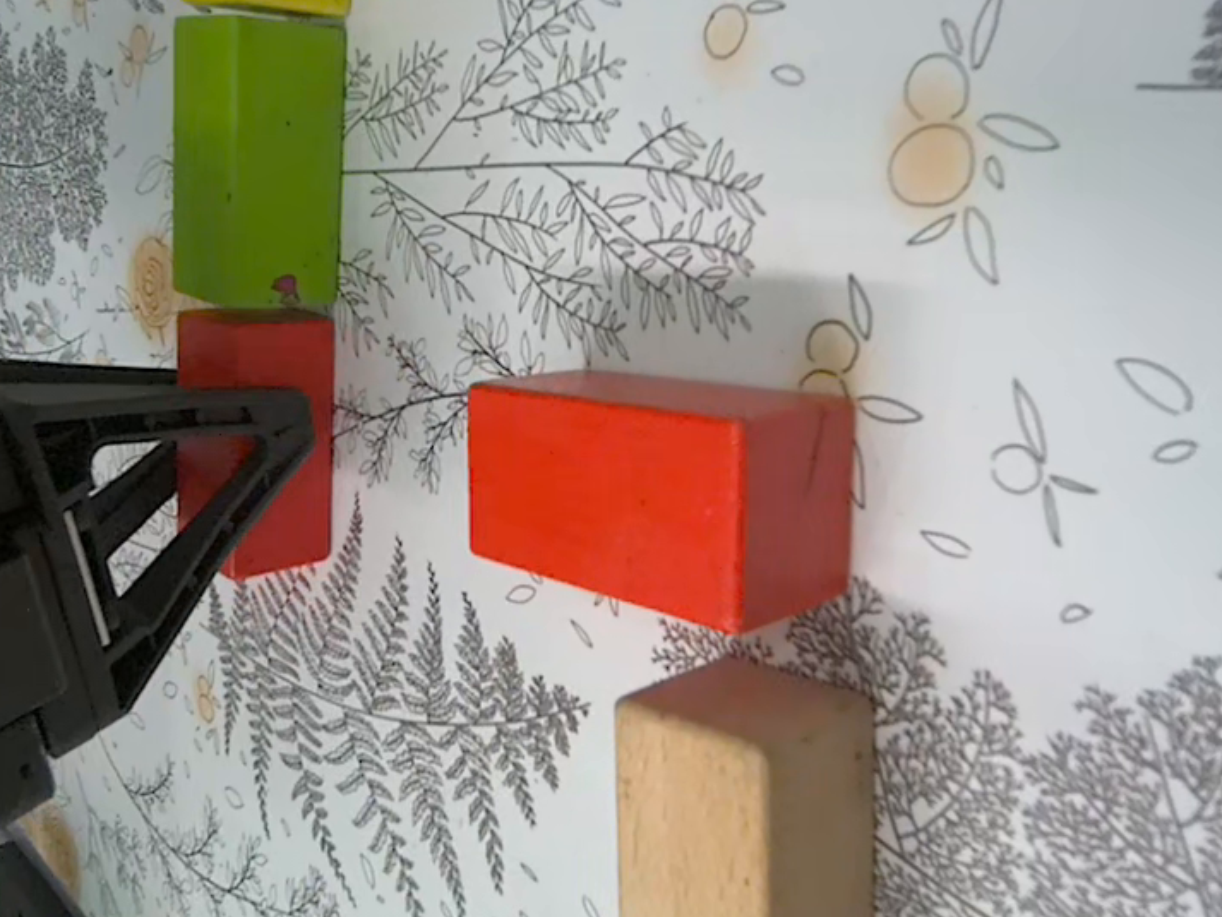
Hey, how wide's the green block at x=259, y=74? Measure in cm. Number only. 3.8
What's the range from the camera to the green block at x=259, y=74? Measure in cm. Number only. 25.6
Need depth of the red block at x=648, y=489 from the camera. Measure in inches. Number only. 6.8
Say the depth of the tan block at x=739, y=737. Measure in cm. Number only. 16.6
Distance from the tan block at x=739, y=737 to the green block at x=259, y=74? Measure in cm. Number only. 16.8
